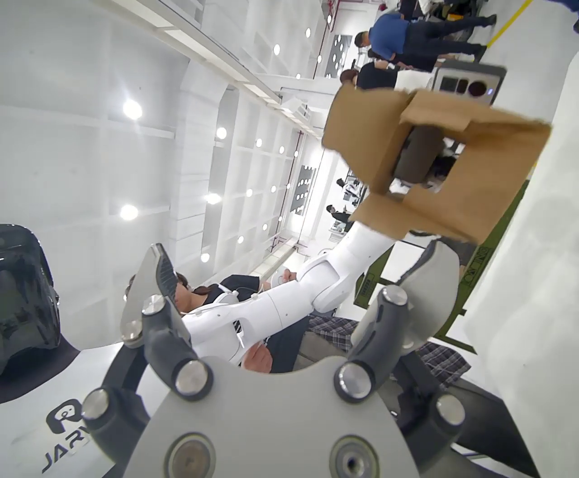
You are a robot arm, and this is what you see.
At what distance from the camera does the surface at <329, 389> appear? No need to be exact.
=> 2 in.
distance from the surface at <460, 373> to the surface at <370, 270>? No need to be exact.
=> 17 in.
distance camera the surface at <412, 316>
No need to be exact.
=> 3 in.
Report the depth difference of the surface at <318, 214> with respect to the surface at <370, 270>. No need to be exact.
=> 226 in.
From this vantage point, how far off is the surface at <88, 359>? No need to be exact.
=> 11 in.
Depth reading at the surface at <133, 319>? No need to be exact.
=> 3 in.
What's the distance from my viewpoint to the surface at <460, 373>? No need to be exact.
=> 20 in.
What's the distance between the surface at <133, 319> and the surface at <329, 389>? No need to be exact.
=> 3 in.
